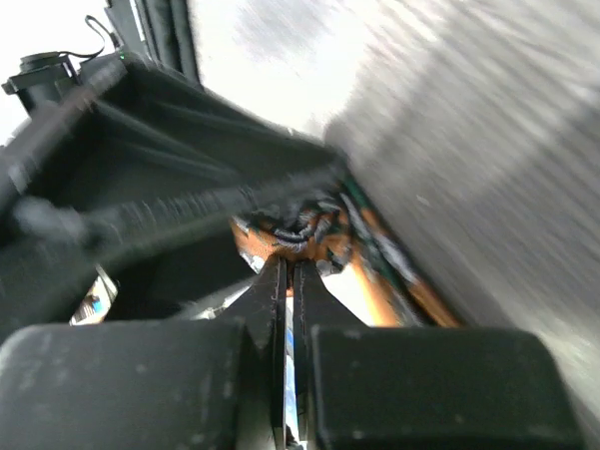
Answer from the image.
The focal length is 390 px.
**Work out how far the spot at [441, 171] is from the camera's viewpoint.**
9.8 centimeters

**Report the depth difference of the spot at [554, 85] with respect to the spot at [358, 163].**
-6.6 centimeters

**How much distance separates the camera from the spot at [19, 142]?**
11.3 centimeters

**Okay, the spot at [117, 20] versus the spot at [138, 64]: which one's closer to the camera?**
The spot at [138, 64]

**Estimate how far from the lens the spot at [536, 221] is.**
7.9 centimeters

